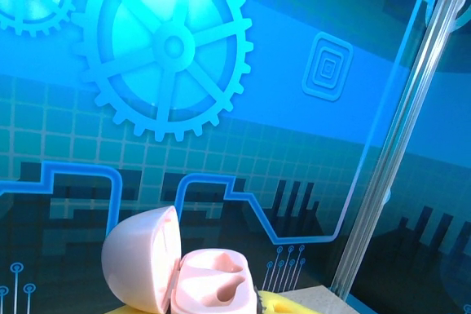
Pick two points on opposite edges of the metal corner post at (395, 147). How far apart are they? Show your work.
True span: about 5.1 cm
Endpoints: (384, 143), (404, 151)
Span in pixels = sqrt((404 - 384)^2 + (151 - 143)^2) = 22 px
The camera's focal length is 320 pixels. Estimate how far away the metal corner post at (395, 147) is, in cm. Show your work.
Depth = focal length * true span / span in pixels = 320 * 5.1 / 22 = 74.2 cm
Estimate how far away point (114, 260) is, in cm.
7.2
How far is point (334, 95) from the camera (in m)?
0.671
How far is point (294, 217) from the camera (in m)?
0.743
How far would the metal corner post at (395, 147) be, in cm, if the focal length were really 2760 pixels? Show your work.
Depth = focal length * true span / span in pixels = 2760 * 5.1 / 22 = 639.8 cm
